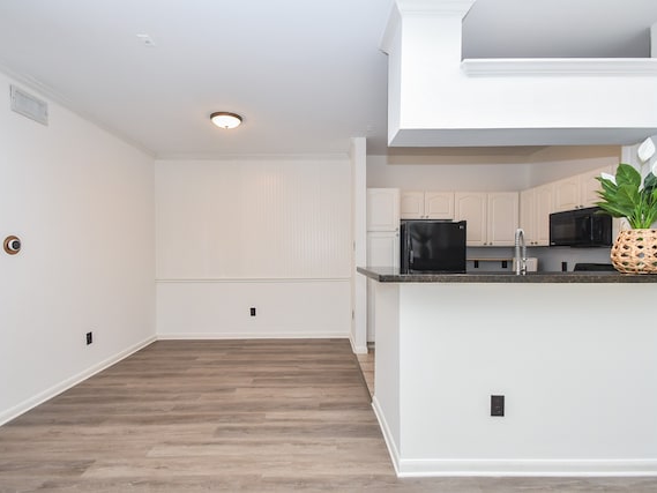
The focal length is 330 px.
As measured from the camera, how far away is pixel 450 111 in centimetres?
176

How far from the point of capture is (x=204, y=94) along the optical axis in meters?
2.75

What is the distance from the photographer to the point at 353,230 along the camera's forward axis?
4049 mm

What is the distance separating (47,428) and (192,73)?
8.80 ft

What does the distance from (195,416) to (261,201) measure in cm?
280

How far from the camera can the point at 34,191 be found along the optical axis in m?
2.63

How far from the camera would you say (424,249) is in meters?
3.03

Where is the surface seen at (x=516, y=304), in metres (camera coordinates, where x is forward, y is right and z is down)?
(1.78, 1.01, 0.31)

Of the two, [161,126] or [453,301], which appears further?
[161,126]

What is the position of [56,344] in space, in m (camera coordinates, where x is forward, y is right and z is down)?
(2.81, -2.30, 0.83)

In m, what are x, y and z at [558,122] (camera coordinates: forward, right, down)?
(1.76, 1.22, -0.66)

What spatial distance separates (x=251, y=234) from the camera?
180 inches

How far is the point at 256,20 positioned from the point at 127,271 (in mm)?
3212

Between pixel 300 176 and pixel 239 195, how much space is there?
2.87 ft

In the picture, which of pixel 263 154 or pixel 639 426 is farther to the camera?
pixel 263 154

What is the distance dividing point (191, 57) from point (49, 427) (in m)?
2.71

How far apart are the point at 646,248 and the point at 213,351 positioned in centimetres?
400

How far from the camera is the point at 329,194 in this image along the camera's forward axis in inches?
179

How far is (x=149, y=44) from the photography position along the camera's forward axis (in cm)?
208

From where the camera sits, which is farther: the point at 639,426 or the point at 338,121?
the point at 338,121

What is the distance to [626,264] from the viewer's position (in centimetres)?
174

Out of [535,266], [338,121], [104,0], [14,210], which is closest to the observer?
[104,0]

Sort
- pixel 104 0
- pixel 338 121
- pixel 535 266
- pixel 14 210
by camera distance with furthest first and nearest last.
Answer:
1. pixel 535 266
2. pixel 338 121
3. pixel 14 210
4. pixel 104 0
